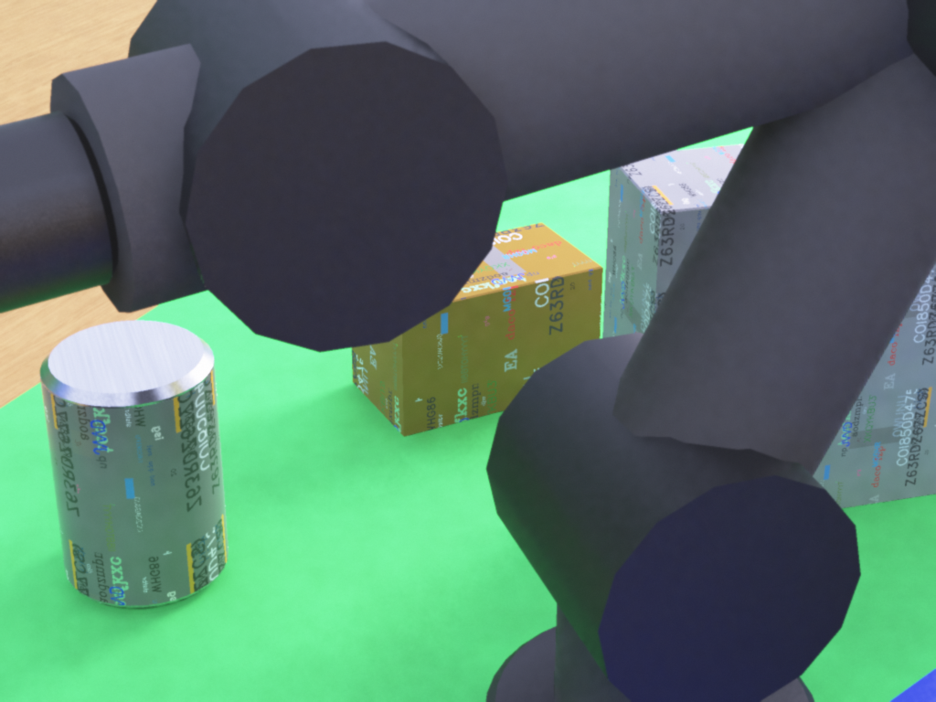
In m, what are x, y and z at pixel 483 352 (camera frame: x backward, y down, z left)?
(-0.909, 0.001, -0.008)

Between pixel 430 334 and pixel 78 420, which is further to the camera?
pixel 430 334

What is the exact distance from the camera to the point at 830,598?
1.968 ft

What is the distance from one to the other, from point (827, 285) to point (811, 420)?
4.8cm

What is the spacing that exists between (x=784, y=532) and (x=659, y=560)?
4.5 cm

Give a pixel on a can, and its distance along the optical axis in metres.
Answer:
(136, 462), 0.739 metres

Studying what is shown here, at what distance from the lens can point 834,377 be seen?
577 mm

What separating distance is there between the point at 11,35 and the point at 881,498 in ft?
12.387

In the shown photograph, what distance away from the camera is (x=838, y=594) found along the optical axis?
1.970 ft

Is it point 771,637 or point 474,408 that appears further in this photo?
point 474,408

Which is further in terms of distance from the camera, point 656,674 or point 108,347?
point 108,347

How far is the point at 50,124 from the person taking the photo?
0.510 metres

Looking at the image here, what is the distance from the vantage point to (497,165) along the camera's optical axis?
1.715ft

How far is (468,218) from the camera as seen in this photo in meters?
0.527

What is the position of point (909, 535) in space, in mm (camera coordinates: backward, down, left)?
(-832, 87, -209)

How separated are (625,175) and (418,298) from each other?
0.273m

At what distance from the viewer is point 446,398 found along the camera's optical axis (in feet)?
2.989

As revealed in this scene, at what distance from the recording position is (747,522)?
22.48 inches
